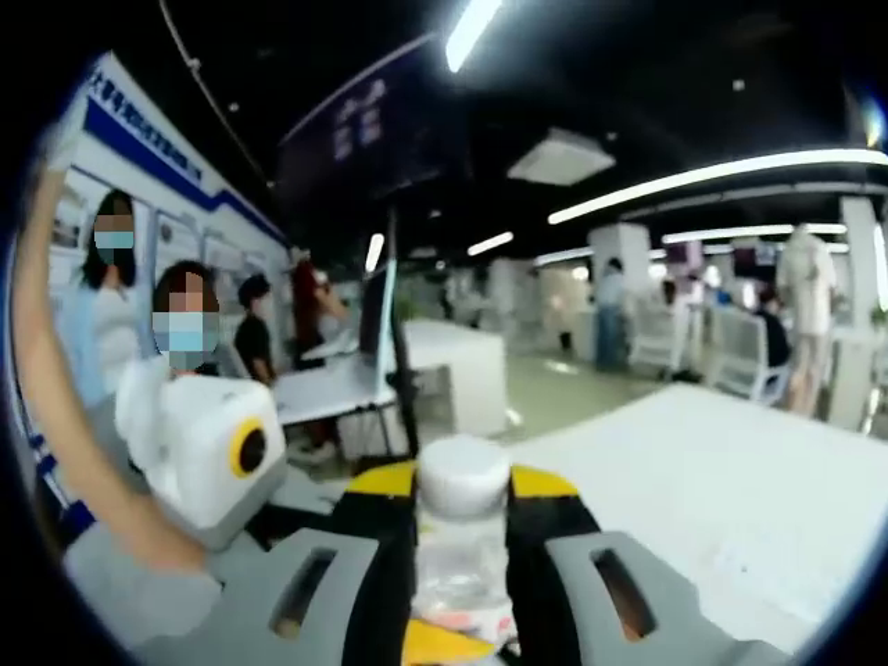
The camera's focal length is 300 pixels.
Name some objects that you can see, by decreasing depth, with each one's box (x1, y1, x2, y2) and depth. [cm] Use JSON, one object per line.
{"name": "white ceiling light", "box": [468, 232, 513, 257], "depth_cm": 532.7}
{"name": "white ceiling light", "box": [533, 247, 594, 268], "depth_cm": 506.8}
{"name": "white ceiling air conditioner", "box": [508, 129, 616, 186], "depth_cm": 252.6}
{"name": "white chair", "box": [629, 300, 676, 369], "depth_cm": 228.9}
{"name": "white desk", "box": [404, 319, 508, 436], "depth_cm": 199.1}

